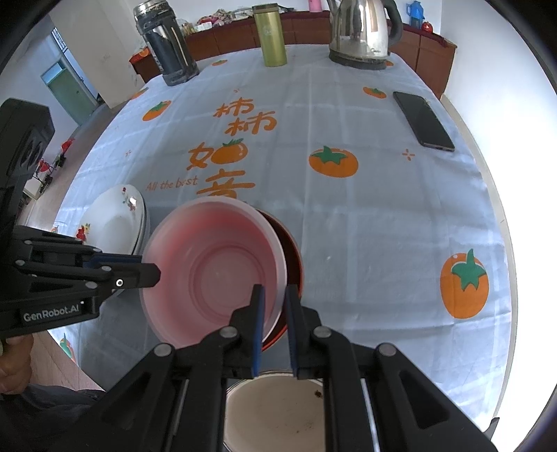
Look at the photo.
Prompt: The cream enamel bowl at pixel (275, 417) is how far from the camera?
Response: 152 millimeters

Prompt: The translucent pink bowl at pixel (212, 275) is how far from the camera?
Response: 187 millimeters

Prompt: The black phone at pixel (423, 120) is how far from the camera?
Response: 260 millimeters

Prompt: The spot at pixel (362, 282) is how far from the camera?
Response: 193 millimeters

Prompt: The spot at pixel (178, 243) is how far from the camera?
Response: 171 millimeters

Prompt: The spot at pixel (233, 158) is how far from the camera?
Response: 286 millimeters

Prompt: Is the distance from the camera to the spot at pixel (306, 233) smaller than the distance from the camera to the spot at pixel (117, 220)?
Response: yes

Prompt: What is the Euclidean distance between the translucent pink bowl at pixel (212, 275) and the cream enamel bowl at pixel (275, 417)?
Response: 156 millimeters

